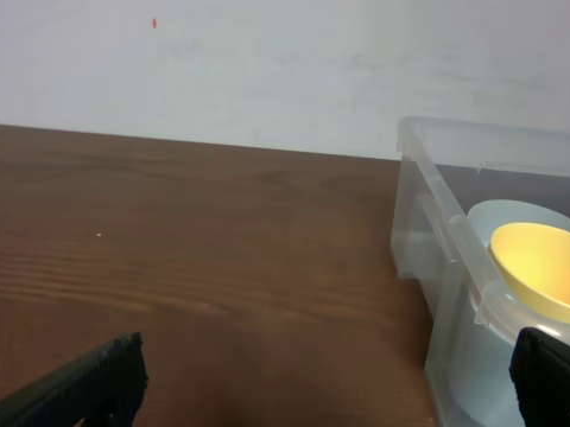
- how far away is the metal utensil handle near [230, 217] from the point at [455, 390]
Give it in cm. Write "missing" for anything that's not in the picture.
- missing
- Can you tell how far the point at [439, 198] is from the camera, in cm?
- 23.7 cm
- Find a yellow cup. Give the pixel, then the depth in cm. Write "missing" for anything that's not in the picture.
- [567, 272], 21.4 cm
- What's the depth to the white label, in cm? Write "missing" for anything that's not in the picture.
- missing
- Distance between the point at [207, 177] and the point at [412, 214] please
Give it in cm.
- 29.5 cm
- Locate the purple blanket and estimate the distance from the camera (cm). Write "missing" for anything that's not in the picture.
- missing
